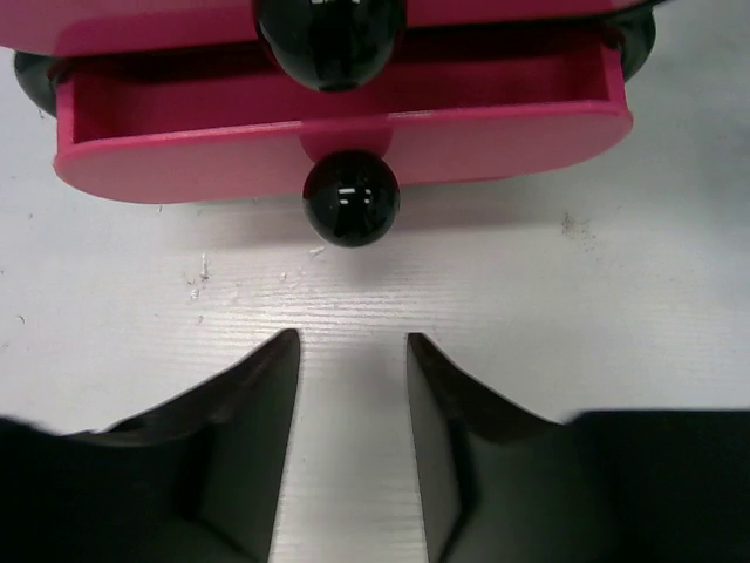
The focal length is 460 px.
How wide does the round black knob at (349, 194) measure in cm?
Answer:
2.8 cm
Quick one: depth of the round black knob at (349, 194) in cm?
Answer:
13.0 cm
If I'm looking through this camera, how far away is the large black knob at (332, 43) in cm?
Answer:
8.2 cm
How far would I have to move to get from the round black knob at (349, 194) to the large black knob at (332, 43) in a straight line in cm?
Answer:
5.1 cm
